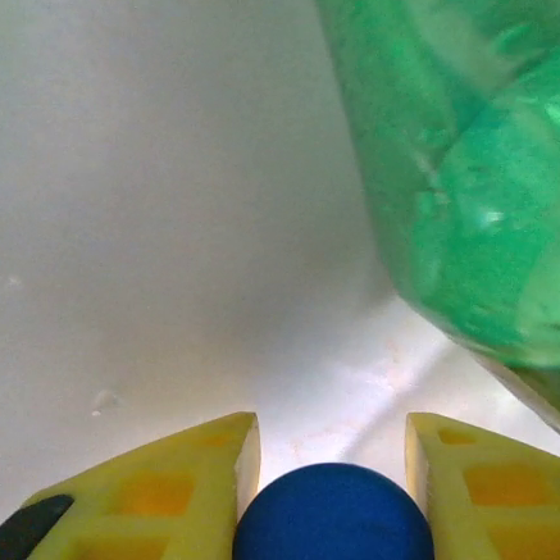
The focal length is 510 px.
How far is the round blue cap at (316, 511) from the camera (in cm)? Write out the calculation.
Real size: about 2.5 cm
Opposite edges: (246, 511), (419, 511)
Size in the image = 419 - 246 = 173 px
Distance from the camera = focal length * real size / size in the image = 510 * 2.5 / 173 = 7.4 cm
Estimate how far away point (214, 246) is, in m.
0.087
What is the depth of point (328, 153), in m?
0.086
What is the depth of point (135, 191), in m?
0.081
